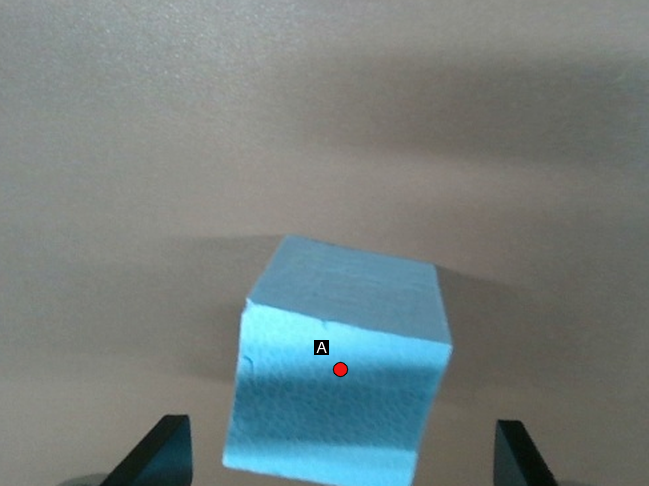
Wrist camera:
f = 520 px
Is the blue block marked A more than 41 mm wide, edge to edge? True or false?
True
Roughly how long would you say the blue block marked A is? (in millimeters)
77 mm
